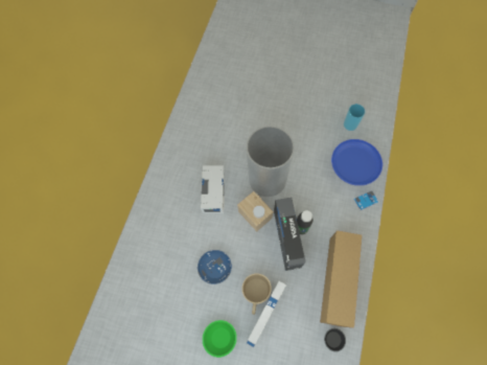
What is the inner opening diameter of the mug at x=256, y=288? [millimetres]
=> 77 mm
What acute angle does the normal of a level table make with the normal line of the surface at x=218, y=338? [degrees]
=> 0°
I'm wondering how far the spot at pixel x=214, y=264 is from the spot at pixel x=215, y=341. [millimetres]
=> 221 mm
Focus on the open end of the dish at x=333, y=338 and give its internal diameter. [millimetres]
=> 57 mm
